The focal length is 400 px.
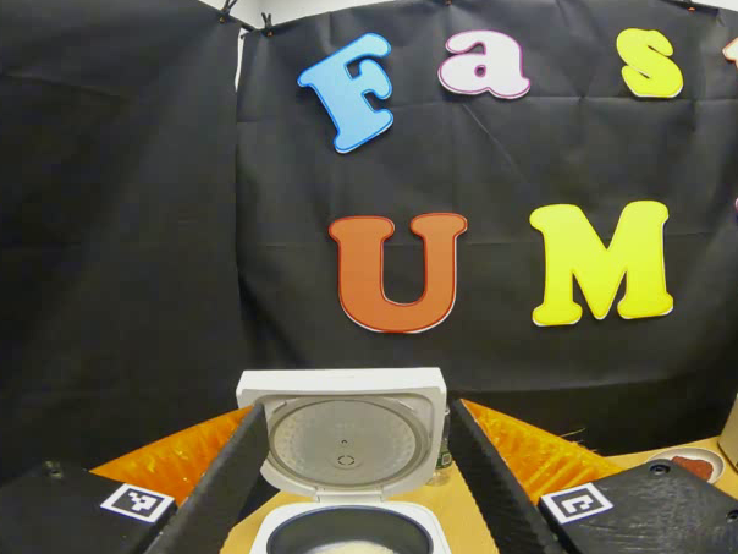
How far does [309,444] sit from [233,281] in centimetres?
58.5

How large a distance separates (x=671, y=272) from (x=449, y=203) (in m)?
0.538

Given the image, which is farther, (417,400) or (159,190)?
(159,190)

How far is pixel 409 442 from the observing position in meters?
0.404

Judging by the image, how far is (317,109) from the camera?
897 millimetres

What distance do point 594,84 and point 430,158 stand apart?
459mm

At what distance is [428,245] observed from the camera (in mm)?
817

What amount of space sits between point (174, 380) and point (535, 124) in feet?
3.342

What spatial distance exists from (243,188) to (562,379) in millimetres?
899

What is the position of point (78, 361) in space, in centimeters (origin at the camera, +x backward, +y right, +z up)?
(-58.1, -55.2, -20.4)

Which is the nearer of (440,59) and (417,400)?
(417,400)

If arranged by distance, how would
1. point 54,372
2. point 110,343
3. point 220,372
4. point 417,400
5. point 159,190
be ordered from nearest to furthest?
1. point 417,400
2. point 54,372
3. point 110,343
4. point 159,190
5. point 220,372

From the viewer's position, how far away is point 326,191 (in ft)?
2.911

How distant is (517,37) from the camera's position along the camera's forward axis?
744mm

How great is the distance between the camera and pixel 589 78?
2.282 ft

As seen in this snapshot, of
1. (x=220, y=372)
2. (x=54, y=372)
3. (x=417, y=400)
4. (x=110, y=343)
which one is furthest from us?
(x=220, y=372)

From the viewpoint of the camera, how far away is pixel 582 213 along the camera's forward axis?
722mm

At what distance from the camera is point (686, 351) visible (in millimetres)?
646

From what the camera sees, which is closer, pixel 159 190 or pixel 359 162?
pixel 159 190

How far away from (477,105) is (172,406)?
102.2cm

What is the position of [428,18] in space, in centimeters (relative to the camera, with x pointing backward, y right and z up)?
(-80.7, 15.9, 76.6)

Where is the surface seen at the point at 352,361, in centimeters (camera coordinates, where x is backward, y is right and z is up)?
(-85.1, -3.6, -21.5)

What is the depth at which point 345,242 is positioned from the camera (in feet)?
2.838
